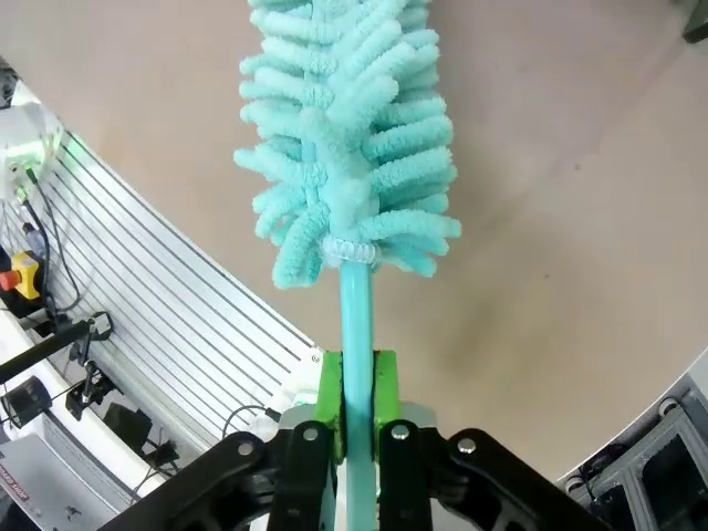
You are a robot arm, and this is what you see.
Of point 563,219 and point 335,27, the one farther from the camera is point 563,219.
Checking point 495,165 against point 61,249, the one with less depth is point 495,165.
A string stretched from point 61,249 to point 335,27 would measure 785 millimeters.
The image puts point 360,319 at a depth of 119 millimeters.
